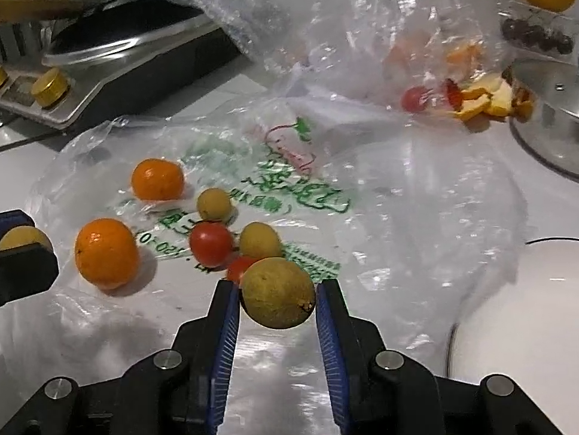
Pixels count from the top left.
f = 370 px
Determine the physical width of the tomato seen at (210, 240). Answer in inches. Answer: Around 1.1 in
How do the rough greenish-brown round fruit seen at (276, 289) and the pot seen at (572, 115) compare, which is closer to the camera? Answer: The rough greenish-brown round fruit
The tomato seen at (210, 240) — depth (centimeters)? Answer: Around 22.3 cm
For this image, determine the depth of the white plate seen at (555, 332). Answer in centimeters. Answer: Around 15.7 cm
